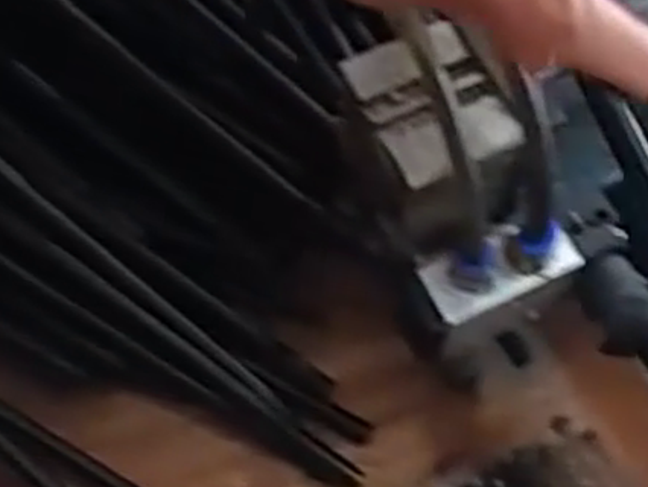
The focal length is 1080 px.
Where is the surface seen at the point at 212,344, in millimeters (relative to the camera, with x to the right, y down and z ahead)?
(-47, 42, 452)

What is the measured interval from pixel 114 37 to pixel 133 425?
0.170 metres

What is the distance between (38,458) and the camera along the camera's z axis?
0.445m

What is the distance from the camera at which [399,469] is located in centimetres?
45.0

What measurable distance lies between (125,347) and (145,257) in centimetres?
3.9

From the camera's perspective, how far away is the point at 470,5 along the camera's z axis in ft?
0.893

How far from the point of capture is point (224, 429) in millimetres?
459

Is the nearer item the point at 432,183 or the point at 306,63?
the point at 432,183

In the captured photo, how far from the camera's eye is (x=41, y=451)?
446mm

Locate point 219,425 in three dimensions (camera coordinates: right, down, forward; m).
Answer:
(-0.044, 0.077, 0.460)

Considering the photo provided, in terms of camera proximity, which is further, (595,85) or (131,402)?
(131,402)

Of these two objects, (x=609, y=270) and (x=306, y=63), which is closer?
(x=609, y=270)

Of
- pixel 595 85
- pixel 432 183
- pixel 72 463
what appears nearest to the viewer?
pixel 595 85

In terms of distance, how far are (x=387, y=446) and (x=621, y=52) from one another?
0.232 meters

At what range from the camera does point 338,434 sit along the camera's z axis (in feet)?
1.483

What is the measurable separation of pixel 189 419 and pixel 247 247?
7.8 cm

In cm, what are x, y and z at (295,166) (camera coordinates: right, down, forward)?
(-1.2, -3.3, 46.8)

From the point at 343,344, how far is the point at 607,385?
4.60 inches

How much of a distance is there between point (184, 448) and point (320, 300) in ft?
0.279

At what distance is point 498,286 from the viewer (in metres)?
0.347

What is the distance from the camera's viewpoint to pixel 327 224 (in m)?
0.466

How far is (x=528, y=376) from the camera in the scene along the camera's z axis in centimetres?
45.8

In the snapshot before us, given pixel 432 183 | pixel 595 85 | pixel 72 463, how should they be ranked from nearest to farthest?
pixel 595 85
pixel 432 183
pixel 72 463
